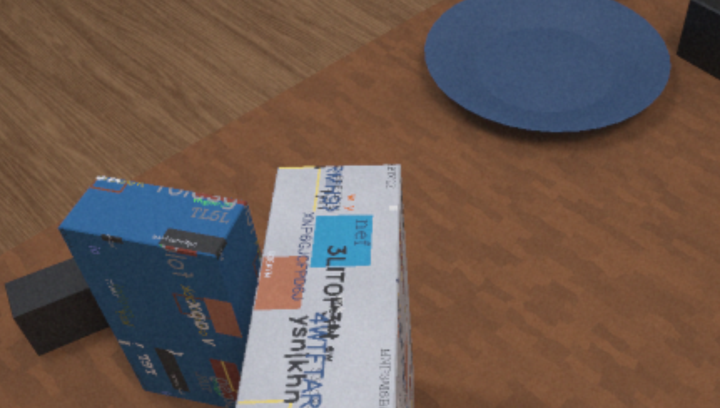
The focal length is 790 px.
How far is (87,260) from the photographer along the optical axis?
1.495 feet

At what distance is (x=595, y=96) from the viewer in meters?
0.73

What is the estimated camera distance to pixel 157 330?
492 mm

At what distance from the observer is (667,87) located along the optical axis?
2.407ft

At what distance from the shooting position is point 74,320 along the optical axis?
58.0 centimetres

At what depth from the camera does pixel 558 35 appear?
0.80 meters

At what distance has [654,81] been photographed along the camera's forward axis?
71.1 centimetres

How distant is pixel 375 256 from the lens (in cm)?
35.6

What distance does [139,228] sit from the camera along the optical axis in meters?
0.43
